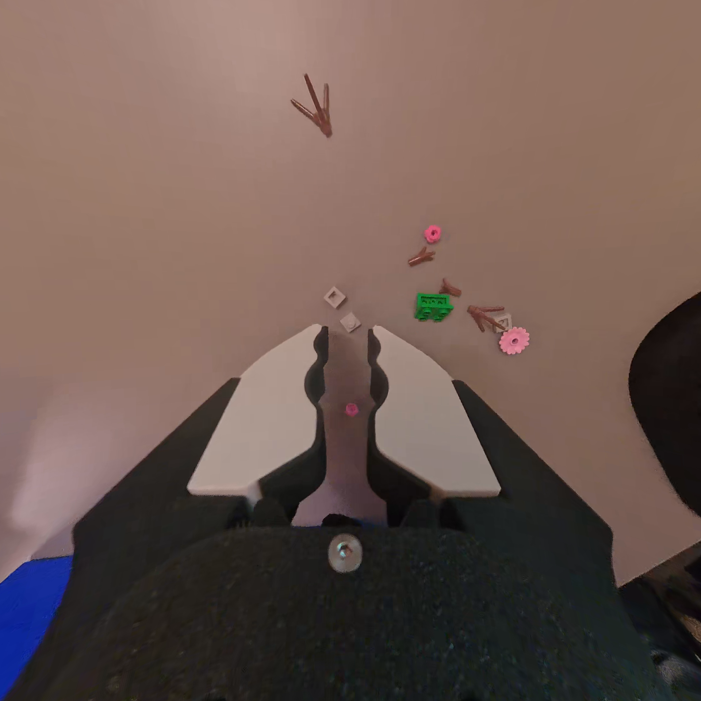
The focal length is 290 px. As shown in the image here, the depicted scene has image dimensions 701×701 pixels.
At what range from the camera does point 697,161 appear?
0.13m

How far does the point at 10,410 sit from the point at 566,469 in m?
0.35

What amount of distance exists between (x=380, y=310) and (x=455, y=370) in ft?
0.18

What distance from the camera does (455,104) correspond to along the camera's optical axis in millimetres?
122

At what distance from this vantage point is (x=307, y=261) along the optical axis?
0.15 meters

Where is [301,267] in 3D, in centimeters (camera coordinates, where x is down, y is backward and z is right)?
(-4.1, -14.7, -2.5)

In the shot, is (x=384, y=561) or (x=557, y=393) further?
(x=557, y=393)

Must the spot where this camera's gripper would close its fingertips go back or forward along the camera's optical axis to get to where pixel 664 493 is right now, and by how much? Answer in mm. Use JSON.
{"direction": "forward", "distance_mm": 56}

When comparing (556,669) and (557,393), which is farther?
(557,393)

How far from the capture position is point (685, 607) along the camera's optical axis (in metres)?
1.18

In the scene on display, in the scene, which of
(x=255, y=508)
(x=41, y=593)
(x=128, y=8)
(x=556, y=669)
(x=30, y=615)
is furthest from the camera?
(x=41, y=593)

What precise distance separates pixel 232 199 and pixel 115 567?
0.14 m

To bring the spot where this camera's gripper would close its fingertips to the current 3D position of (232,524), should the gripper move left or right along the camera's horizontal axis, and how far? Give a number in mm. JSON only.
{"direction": "left", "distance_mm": 22}

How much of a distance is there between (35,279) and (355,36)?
7.38 inches

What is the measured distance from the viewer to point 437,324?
158mm

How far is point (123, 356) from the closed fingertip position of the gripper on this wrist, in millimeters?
129

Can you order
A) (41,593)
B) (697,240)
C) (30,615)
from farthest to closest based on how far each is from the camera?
(41,593)
(30,615)
(697,240)

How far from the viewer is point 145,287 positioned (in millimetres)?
151

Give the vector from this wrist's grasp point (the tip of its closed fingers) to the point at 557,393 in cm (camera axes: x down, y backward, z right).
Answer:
(3.4, -2.8, 12.2)

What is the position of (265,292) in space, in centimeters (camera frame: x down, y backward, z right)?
(-3.0, -15.2, -4.4)

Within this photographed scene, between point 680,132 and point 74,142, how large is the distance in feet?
0.85

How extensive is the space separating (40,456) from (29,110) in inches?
7.72

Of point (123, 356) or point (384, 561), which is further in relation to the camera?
point (123, 356)

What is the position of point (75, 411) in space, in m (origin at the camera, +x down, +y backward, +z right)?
(0.037, -0.179, -0.168)

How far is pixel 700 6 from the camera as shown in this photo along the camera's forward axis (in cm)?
11.0

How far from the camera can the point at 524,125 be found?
0.409ft

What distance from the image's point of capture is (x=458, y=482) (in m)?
0.07
